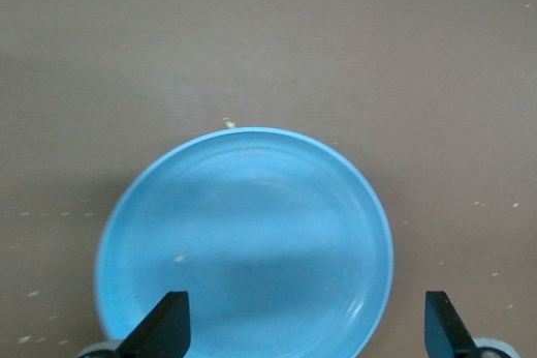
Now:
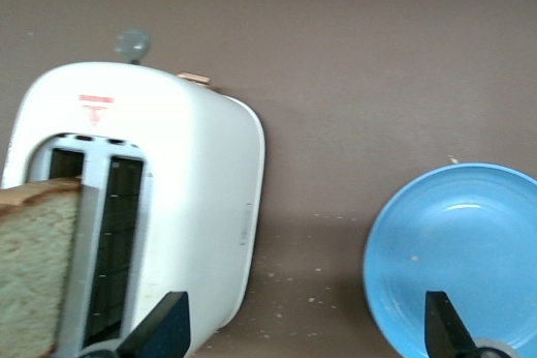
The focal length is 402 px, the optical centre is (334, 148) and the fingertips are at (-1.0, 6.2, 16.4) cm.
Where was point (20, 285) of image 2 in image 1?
out of view
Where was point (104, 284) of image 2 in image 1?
out of view
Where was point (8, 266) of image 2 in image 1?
out of view
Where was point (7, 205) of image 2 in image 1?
out of view
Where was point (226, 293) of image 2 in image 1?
out of view
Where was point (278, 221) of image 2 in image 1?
out of view
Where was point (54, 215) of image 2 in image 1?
out of view
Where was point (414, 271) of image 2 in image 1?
[179, 275]
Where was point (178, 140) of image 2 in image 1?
out of view
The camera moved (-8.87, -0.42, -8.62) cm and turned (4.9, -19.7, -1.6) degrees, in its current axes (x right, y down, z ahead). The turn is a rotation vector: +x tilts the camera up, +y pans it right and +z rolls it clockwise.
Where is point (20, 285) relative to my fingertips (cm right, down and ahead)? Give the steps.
Match in image 1: out of view, so can't triangulate
Depth ≈ 21.9 cm
Right of the camera ≈ -17.3 cm
Down from the camera ≈ 7.5 cm
From the fingertips = (right, down, depth) - fingertips = (-17.3, 7.5, 21.9) - (-1.0, 6.2, 16.4) = (-16.3, 1.3, 5.5) cm
Between the fingers? no
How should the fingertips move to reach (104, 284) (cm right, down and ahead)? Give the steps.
Match in image 1: out of view, so can't triangulate
Depth ≈ 26.3 cm
Right of the camera ≈ -15.2 cm
Down from the camera ≈ 9.0 cm
From the fingertips = (right, down, depth) - fingertips = (-15.2, 9.0, 26.3) - (-1.0, 6.2, 16.4) = (-14.2, 2.8, 9.9) cm
Between the fingers? no
